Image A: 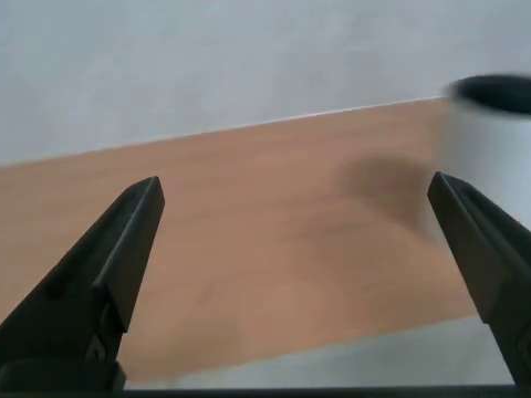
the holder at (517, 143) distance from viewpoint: 0.328 metres
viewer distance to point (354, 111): 0.846 metres
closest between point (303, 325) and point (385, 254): point (303, 325)
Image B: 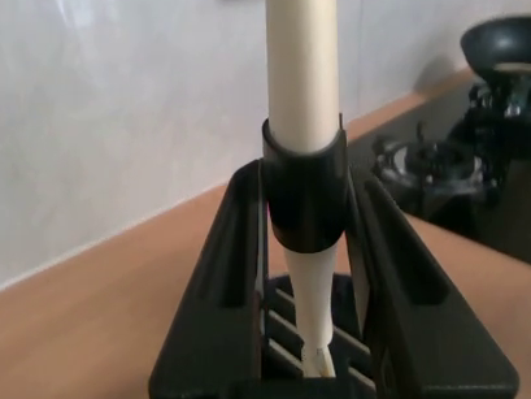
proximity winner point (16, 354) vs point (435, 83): point (16, 354)
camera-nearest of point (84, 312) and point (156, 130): point (84, 312)
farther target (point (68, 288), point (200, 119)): point (200, 119)
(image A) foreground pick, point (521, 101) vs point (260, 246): point (521, 101)
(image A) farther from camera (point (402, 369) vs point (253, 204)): point (253, 204)
